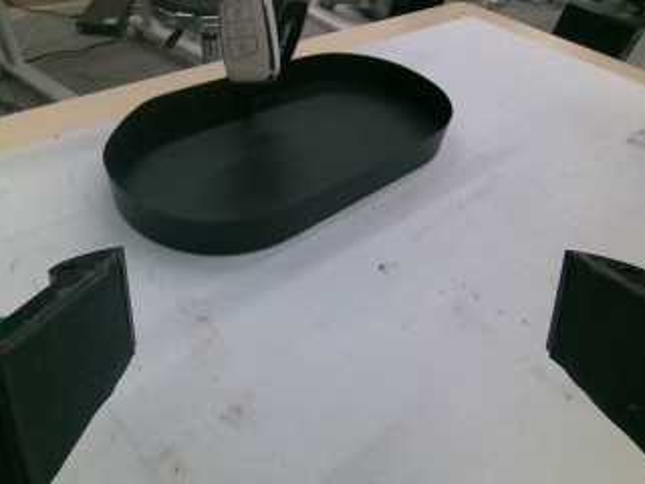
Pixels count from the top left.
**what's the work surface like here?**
It's a white, slightly smudged tabletop with a light wood edge.

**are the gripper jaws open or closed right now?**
wide open

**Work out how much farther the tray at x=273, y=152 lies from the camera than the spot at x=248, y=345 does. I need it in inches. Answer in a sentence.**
Depth difference is 4.7 inches.

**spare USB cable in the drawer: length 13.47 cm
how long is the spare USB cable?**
The spare USB cable is 13.47 cm long.

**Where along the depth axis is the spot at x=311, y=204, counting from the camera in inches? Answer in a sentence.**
I'd say 10.9 inches.

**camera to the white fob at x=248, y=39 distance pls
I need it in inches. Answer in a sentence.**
The depth is 11.3 inches.

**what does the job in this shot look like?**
It looks like a key fob is being put into or taken out of a black tray.

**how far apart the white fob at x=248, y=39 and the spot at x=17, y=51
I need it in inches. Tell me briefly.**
Straight line: 63.5 inches.

